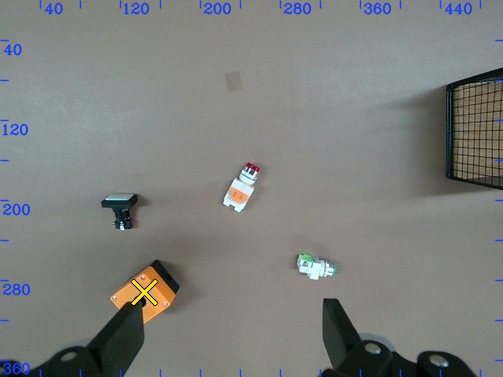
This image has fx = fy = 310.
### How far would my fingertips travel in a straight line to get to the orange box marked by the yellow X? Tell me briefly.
Close to 0.39m.

